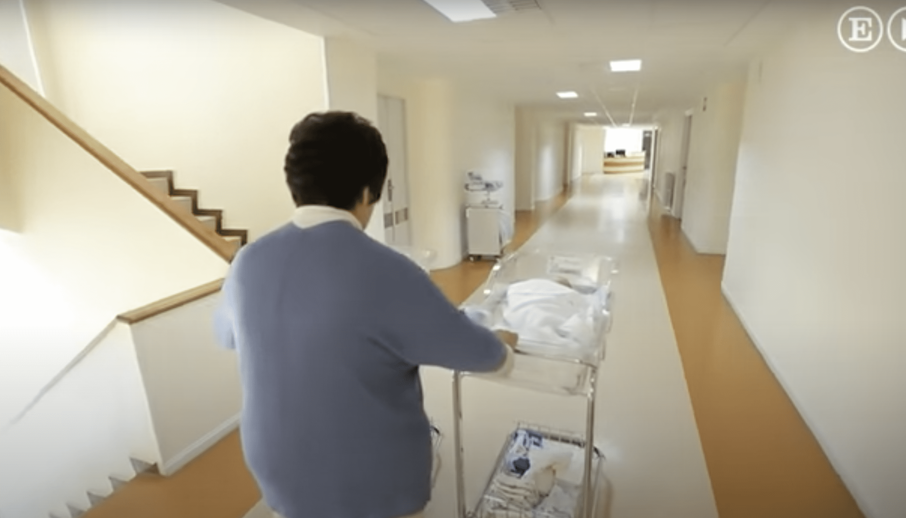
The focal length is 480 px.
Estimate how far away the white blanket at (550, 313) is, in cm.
172.5
